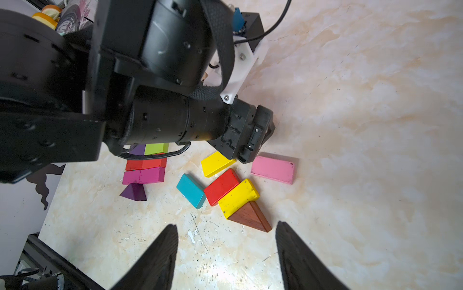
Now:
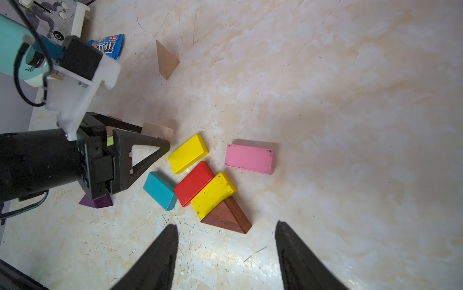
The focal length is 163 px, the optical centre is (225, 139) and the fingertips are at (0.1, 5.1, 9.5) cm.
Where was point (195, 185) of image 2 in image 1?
[223, 188]
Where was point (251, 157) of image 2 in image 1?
[275, 168]
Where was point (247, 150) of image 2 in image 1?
[271, 162]
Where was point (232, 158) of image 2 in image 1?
[257, 167]
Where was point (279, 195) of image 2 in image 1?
[298, 204]
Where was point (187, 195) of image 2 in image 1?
[216, 196]
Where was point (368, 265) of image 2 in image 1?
[380, 274]
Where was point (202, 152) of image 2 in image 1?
[231, 160]
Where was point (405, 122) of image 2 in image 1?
[414, 149]
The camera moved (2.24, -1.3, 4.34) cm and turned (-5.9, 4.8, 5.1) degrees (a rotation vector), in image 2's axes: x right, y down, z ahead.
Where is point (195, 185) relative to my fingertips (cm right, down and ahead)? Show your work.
Same point in image 1: (223, 188)
Lens distortion: small
Corrected for the turn = (223, 188) rotated by (5.9, -4.8, -5.1) degrees = (213, 171)
Disparity in x = 213 - 195 = 18 px
Pixels from centre = 213 - 225 = -12 px
Depth = (focal length · move right - pixels from centre · move ahead) / disparity = (163 · 2.24 - (-12) · 4.34) / 18 = (365.12 - (-52.08)) / 18 = 417.2 / 18 = 23.2 cm
Right of the camera ≈ -4.2 cm
Down from the camera ≈ 6.1 cm
From the fingertips = (right, down, depth) - fingertips = (-4.2, 6.1, 23.2) - (0.1, 5.1, 9.5) = (-4.3, 1.0, 13.7) cm
Between the fingers? no
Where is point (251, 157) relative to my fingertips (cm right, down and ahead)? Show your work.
Same point in image 1: (275, 168)
Lens distortion: small
Corrected for the turn = (275, 168) rotated by (5.9, -4.8, -5.1) degrees = (261, 147)
Disparity in x = 261 - 251 = 10 px
Pixels from centre = 261 - 225 = 36 px
Depth = (focal length · move right - pixels from centre · move ahead) / disparity = (163 · 2.24 - 36 · 4.34) / 10 = (365.12 - 156.24) / 10 = 208.88 / 10 = 20.9 cm
Right of the camera ≈ 3.4 cm
Down from the camera ≈ 2.1 cm
From the fingertips = (right, down, depth) - fingertips = (3.4, 2.1, 20.9) - (0.1, 5.1, 9.5) = (3.3, -3.0, 11.4) cm
Between the fingers? no
